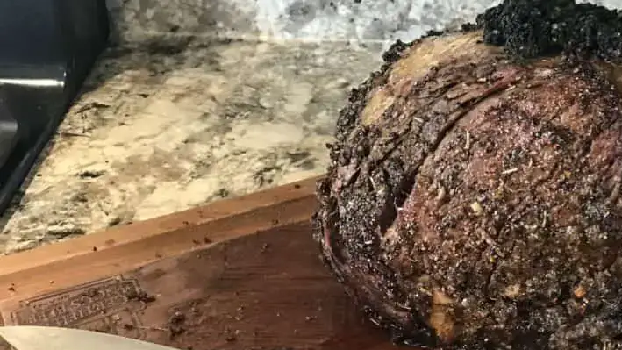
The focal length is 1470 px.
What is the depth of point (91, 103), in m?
0.835
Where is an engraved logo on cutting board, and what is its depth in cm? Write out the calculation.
Pixel: (89, 307)
Opposite edges: (12, 312), (153, 298)
Apparent size = sqrt((153 - 12)**2 + (312 - 298)**2) = 142 px
True size ~ 6.1 cm
Distance from the camera = focal length * true size / apparent size = 1470 * 6.1 / 142 = 63.1 cm
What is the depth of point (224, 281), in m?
0.650
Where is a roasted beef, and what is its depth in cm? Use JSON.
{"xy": [584, 180], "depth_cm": 56.6}
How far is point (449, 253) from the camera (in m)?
0.583
